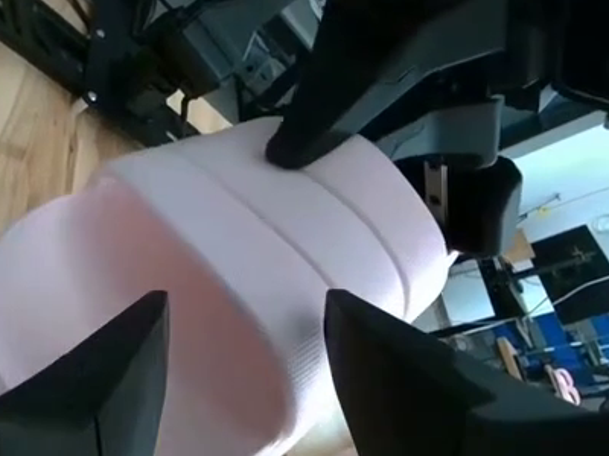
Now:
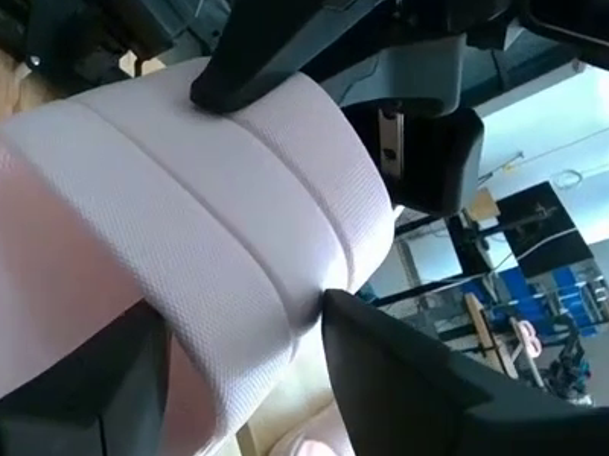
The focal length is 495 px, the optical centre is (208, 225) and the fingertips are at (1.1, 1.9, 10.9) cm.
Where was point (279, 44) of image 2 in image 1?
[340, 111]
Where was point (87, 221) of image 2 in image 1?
[191, 245]
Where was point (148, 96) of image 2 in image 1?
[231, 149]
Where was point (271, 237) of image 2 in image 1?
[344, 271]
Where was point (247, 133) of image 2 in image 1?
[317, 184]
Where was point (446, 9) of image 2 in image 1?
[486, 79]
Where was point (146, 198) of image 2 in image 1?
[244, 233]
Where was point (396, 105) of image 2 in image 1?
[440, 159]
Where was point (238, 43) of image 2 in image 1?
[305, 109]
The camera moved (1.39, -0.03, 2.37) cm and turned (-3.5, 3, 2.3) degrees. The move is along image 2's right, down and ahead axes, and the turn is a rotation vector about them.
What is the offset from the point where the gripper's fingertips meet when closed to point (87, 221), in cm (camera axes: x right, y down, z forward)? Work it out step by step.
Match in image 1: (191, 245)
Lens distortion: small
With the camera's turn undone = (191, 245) rotated by (3.5, -3, -2.3) degrees = (165, 216)
Disparity in x = 165 - 87 = 78 px
Pixels from centre = 165 - 208 = -43 px
Depth = (focal length · move right - pixels from centre · move ahead) / disparity = (495 · 1.39 - (-43) · 2.37) / 78 = (688.05 - (-101.91)) / 78 = 789.96 / 78 = 10.1 cm
Right of the camera = (x - centre x) · depth / focal length = (87 - 208) · 10.1 / 495 = -2.5 cm
Down from the camera = (y - centre y) · depth / focal length = (221 - 225) · 10.1 / 495 = -0.1 cm
Offset = (right, down, depth) - fingertips = (-2.5, -0.1, 10.1) - (1.1, 1.9, 10.9) = (-3.6, -2.0, -0.8) cm
Between the fingers? no
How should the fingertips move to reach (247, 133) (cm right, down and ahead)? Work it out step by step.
Match in image 1: (317, 184)
Lens distortion: small
With the camera's turn undone = (317, 184) rotated by (3.5, -3, -2.3) degrees = (288, 150)
Disparity in x = 288 - 247 = 41 px
Pixels from centre = 288 - 208 = 80 px
Depth = (focal length · move right - pixels from centre · move ahead) / disparity = (495 · 1.39 - 80 · 2.37) / 41 = (688.05 - 189.6) / 41 = 498.45 / 41 = 12.2 cm
Right of the camera = (x - centre x) · depth / focal length = (247 - 208) · 12.2 / 495 = 1.0 cm
Down from the camera = (y - centre y) · depth / focal length = (133 - 225) · 12.2 / 495 = -2.3 cm
Offset = (right, down, depth) - fingertips = (1.0, -2.3, 12.2) - (1.1, 1.9, 10.9) = (-0.1, -4.2, 1.3) cm
Between the fingers? no
